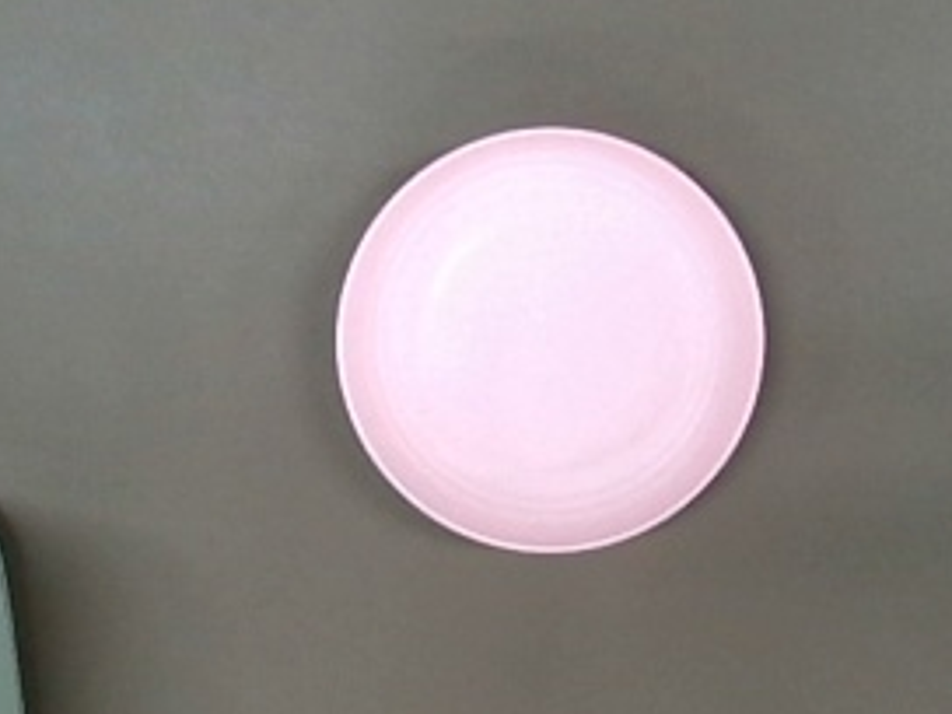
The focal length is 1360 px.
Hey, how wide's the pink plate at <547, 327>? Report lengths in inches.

About 7.8 inches

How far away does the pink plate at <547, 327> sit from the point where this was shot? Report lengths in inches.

About 25.7 inches

